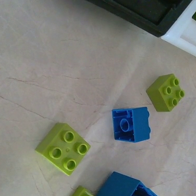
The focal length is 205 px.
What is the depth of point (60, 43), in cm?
17.9
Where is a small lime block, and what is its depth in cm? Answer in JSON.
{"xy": [166, 93], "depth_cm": 21.9}
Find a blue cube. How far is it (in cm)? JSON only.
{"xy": [131, 124], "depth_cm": 19.5}
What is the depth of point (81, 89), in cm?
19.2
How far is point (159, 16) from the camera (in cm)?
18.8
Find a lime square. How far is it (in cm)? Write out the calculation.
Location: (63, 148)
Endpoints: (47, 134), (80, 160)
Span in pixels = sqrt((80 - 47)**2 + (160 - 134)**2) = 42 px
True span ~ 3.6 cm
Depth = focal length * true span / span in pixels = 205 * 3.6 / 42 = 17.6 cm
